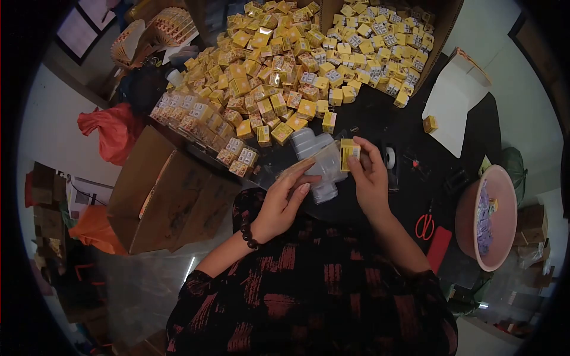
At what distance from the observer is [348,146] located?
0.305 metres

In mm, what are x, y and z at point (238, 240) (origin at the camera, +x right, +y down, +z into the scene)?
(-107, 115, 306)

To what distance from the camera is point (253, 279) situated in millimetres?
235

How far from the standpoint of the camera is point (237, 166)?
0.482 m

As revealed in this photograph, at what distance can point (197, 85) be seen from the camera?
516 millimetres

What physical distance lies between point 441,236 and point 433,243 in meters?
0.036

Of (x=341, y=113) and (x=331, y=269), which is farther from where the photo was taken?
(x=341, y=113)

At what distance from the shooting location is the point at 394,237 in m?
0.281

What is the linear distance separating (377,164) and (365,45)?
1.436 feet

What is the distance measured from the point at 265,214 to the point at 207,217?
72.8cm

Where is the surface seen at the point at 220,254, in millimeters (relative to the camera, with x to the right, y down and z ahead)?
(-148, 148, 308)

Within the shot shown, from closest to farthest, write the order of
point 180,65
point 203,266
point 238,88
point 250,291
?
1. point 250,291
2. point 203,266
3. point 238,88
4. point 180,65

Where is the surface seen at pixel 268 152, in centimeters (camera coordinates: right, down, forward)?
(-8.5, -7.5, 53.4)

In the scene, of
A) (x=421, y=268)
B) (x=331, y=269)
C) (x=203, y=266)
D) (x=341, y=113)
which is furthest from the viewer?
(x=341, y=113)

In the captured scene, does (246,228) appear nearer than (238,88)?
Yes

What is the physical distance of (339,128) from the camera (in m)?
0.537

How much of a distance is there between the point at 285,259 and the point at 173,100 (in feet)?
1.613

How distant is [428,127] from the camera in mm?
477

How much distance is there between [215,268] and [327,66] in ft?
1.986

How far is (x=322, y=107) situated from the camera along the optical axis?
504mm

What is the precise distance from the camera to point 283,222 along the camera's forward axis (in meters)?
0.292

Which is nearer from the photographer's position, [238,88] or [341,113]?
[238,88]

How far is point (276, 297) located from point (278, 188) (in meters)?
0.165
